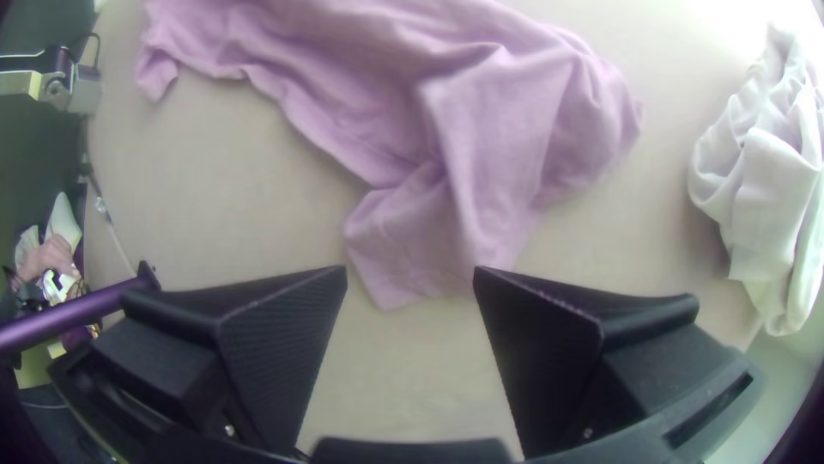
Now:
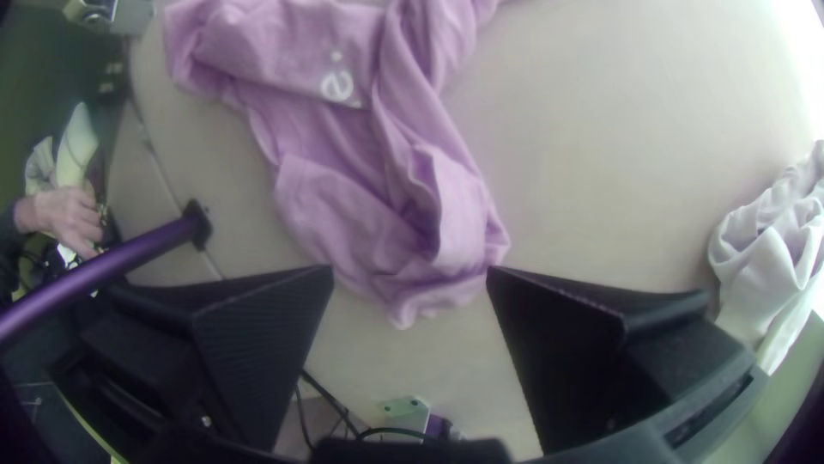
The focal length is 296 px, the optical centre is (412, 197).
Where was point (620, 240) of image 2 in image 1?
[563, 210]
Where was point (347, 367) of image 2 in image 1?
[304, 419]
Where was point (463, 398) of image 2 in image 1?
[439, 440]
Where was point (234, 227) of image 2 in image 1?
[175, 281]
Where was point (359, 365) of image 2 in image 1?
[314, 416]
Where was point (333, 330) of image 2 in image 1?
hidden
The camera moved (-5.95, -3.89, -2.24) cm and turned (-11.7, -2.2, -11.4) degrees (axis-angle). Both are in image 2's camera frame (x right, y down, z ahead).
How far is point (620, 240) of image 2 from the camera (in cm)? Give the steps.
Match in image 1: (563, 210)
Lens distortion: too large to triangulate
Depth by eye ≈ 18.2 cm
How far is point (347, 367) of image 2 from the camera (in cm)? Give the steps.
Match in image 1: (304, 419)
Lens distortion: too large to triangulate
Depth by eye ≈ 27.1 cm
